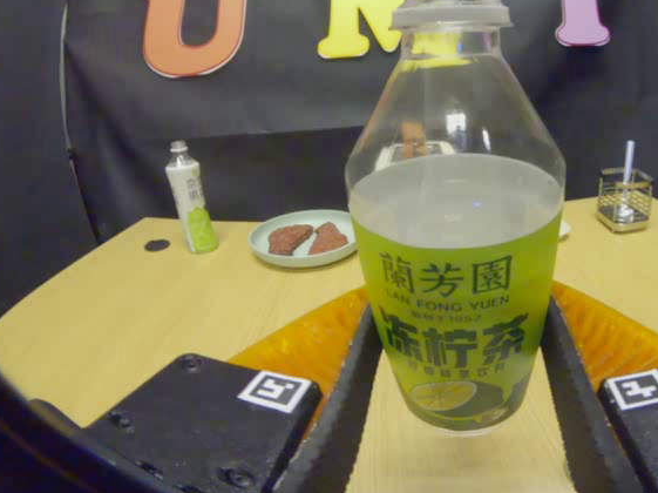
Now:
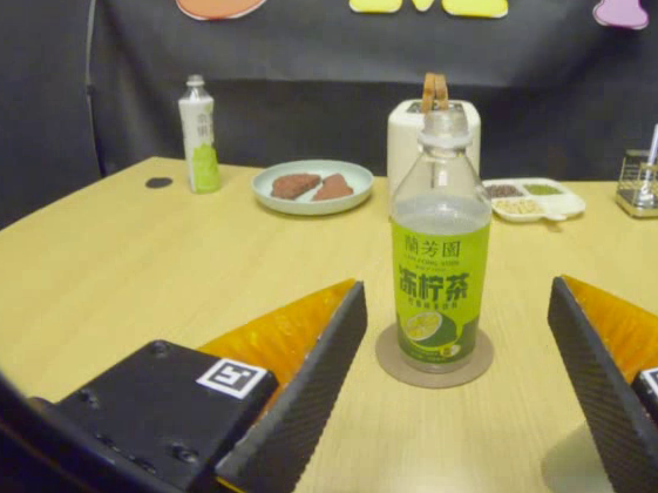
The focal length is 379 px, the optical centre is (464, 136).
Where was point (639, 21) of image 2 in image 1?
[601, 38]
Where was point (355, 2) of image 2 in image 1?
[324, 49]
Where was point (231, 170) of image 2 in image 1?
[225, 227]
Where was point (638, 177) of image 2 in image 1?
[616, 193]
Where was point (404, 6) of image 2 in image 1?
[371, 49]
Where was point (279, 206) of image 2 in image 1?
[279, 261]
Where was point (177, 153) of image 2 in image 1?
[170, 215]
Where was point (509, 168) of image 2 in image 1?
hidden
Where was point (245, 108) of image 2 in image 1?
[230, 166]
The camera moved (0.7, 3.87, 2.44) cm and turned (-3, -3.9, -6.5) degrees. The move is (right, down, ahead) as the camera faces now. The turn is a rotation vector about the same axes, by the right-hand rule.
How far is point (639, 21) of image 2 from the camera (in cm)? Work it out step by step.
In image 1: (601, 38)
Lens distortion: too large to triangulate
Depth by eye ≈ 79.9 cm
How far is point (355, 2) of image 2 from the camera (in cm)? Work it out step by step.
In image 1: (324, 49)
Lens distortion: too large to triangulate
Depth by eye ≈ 72.1 cm
